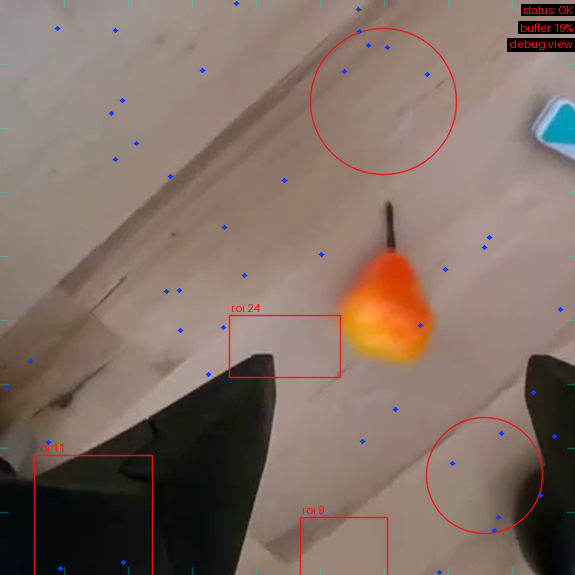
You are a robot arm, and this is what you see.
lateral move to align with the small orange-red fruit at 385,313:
0.2 centimeters left
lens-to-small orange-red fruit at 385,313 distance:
14.8 centimeters
